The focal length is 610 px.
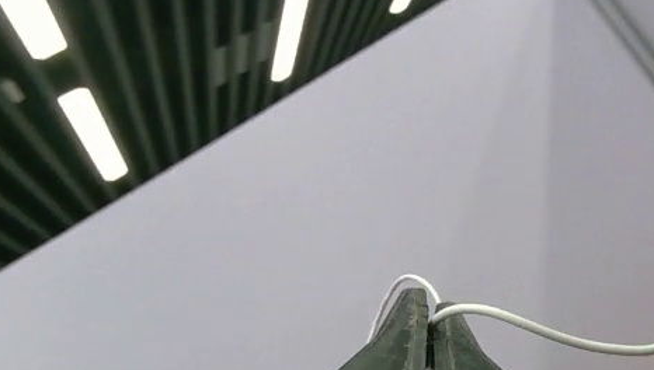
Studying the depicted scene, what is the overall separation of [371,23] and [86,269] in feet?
11.690

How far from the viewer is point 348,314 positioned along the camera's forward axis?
71.8 centimetres

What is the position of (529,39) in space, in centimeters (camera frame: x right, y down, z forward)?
(29.6, -21.4, 86.9)

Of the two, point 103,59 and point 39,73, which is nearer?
point 39,73

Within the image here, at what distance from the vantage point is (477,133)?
0.813 meters

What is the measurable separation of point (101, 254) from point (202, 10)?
2.289 m

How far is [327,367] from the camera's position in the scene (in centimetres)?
69.7

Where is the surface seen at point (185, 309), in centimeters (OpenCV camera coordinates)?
(-15.2, 13.7, 69.2)

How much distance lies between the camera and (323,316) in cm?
71.3

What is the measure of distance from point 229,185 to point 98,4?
1.906 m

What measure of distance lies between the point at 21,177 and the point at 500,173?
105.29 inches

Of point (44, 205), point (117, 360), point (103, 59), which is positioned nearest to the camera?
point (117, 360)

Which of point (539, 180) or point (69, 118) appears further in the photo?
point (69, 118)

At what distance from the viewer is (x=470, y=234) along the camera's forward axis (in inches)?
30.36

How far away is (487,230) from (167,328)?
40.4 centimetres

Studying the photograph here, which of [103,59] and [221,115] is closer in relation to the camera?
[103,59]

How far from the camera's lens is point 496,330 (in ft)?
2.429

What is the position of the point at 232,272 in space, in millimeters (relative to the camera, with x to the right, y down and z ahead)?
(-105, 101, 712)

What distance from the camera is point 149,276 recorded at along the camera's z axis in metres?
0.696

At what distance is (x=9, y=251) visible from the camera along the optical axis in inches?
138.30

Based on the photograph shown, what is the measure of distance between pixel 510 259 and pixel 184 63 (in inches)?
99.67

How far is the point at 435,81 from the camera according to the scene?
82.4cm

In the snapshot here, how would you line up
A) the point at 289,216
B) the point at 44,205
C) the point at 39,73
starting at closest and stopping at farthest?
the point at 289,216, the point at 39,73, the point at 44,205
